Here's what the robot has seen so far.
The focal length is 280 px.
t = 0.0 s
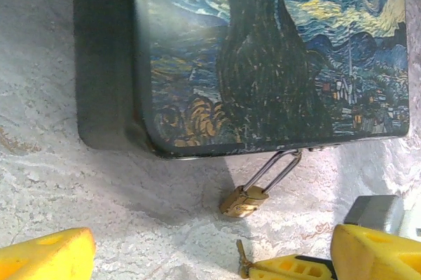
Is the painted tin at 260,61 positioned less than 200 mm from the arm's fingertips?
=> Yep
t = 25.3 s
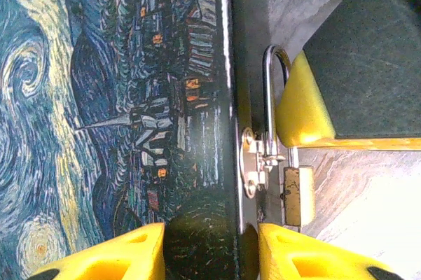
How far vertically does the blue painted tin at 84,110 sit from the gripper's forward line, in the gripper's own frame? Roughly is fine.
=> 33 mm up
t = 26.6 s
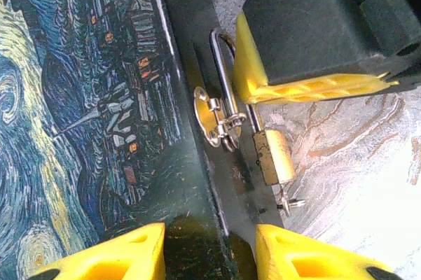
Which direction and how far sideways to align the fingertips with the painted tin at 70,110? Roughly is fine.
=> 59 mm to the left
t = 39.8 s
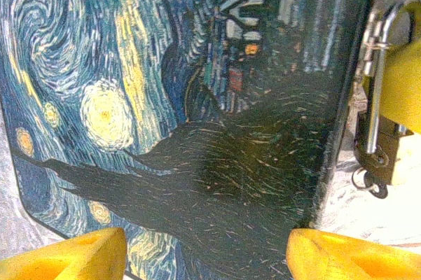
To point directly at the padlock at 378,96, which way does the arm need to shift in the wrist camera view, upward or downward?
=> Up
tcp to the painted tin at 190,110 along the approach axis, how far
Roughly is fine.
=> 28 mm
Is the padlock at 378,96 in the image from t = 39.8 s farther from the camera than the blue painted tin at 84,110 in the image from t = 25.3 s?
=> Nope
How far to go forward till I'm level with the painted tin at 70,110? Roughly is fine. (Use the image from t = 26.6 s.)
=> 42 mm
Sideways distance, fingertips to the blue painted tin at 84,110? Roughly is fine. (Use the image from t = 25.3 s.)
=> 51 mm to the left
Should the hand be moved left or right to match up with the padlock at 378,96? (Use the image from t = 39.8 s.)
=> Right
